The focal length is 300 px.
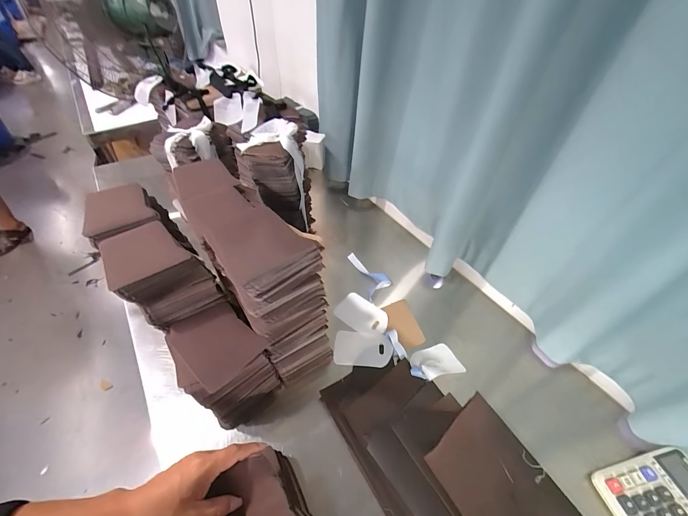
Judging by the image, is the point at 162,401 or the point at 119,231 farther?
the point at 162,401

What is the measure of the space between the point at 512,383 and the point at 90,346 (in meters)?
1.810

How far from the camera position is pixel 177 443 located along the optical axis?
510mm

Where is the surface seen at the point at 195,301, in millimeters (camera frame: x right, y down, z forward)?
(-225, 66, 448)

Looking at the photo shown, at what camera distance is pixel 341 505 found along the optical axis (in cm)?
42.6

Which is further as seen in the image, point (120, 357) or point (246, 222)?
point (120, 357)

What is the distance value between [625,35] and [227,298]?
66.8cm

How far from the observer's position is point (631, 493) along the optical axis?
43.4 centimetres

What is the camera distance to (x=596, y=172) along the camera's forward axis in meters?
0.467

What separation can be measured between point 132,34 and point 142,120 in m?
0.453

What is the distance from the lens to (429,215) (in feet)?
3.292

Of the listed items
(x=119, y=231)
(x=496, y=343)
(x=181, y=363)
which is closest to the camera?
(x=181, y=363)

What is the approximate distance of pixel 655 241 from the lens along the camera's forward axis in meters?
0.420

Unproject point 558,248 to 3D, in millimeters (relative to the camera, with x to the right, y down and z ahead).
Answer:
(409, -19, 562)

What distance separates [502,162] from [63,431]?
1858 millimetres

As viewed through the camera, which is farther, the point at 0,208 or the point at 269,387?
the point at 0,208

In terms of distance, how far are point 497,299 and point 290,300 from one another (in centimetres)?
53.3

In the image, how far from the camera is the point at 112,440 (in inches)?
46.70

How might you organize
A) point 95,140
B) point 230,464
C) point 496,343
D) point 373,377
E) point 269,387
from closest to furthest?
1. point 230,464
2. point 269,387
3. point 373,377
4. point 496,343
5. point 95,140

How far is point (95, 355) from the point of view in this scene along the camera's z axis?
55.97 inches

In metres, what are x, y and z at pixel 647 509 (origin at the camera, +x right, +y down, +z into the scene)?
(0.435, 0.361, 0.422)

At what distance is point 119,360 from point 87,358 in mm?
175

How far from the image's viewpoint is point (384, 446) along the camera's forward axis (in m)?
0.470
